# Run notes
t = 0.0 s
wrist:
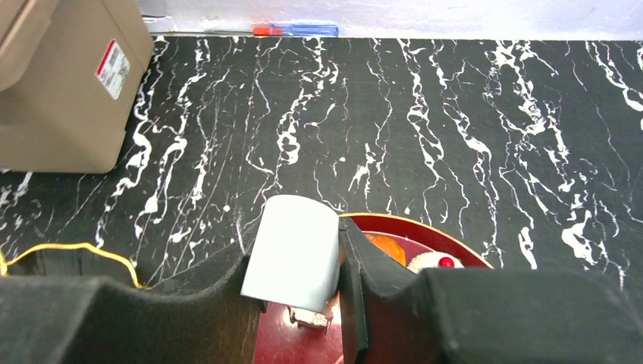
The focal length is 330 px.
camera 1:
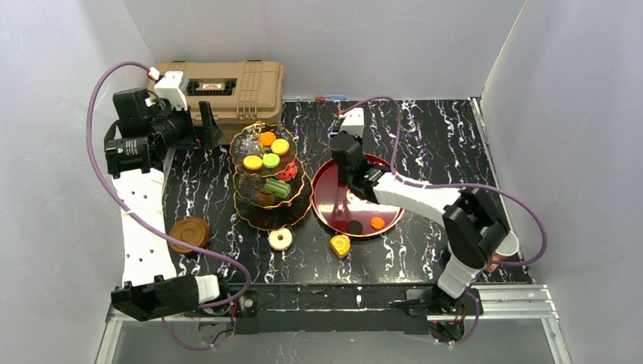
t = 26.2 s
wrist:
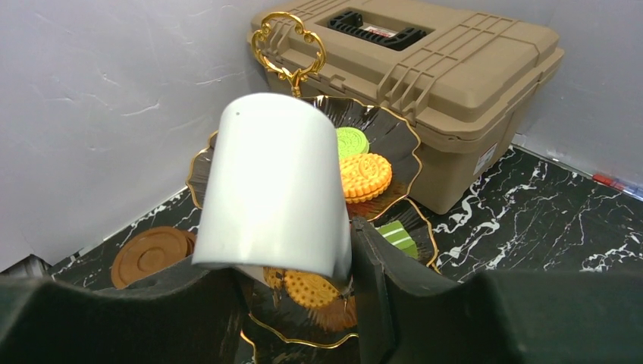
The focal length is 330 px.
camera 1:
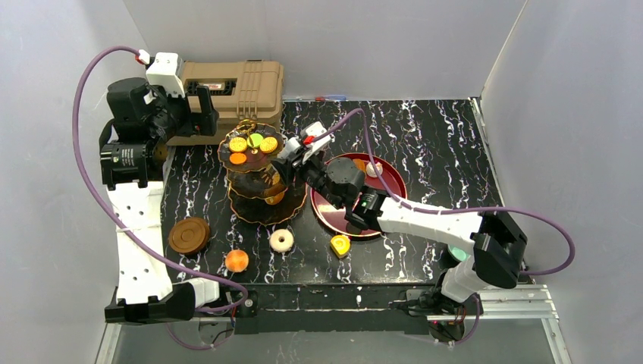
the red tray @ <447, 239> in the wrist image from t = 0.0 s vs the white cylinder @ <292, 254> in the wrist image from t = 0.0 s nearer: The white cylinder.
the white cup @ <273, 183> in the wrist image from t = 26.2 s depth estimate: 4 inches.
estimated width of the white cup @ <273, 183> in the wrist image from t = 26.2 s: 2 inches.
